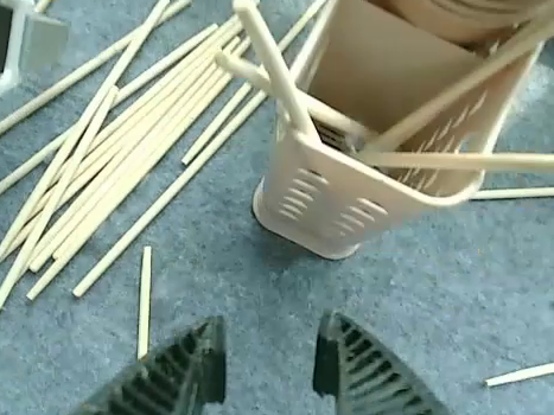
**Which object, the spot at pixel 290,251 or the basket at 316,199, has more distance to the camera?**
the spot at pixel 290,251

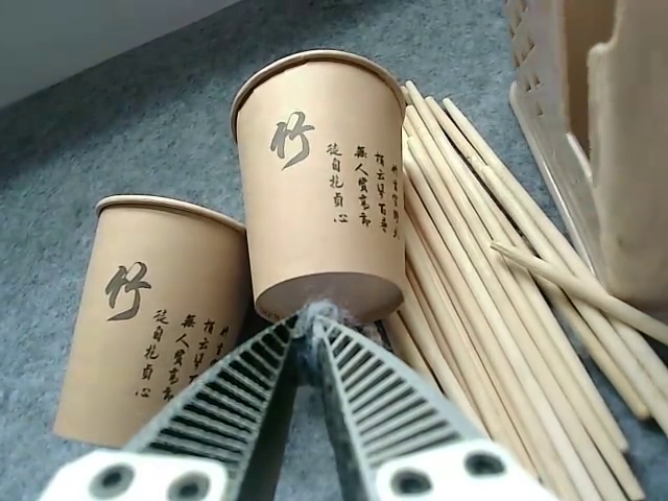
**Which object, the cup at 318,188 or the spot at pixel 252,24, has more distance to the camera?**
the spot at pixel 252,24

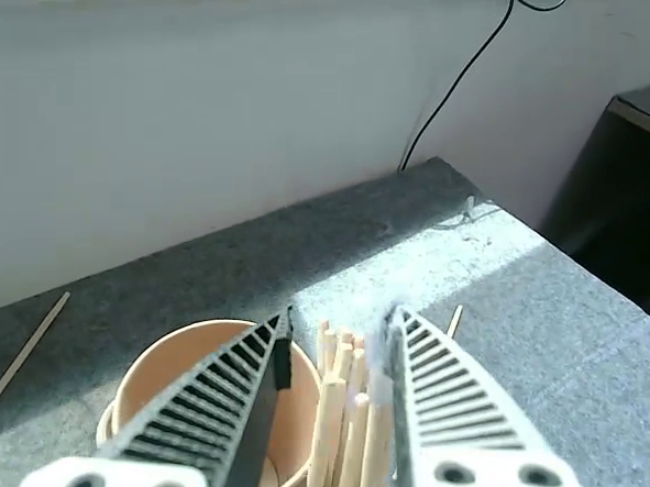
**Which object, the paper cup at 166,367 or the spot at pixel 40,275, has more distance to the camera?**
the spot at pixel 40,275

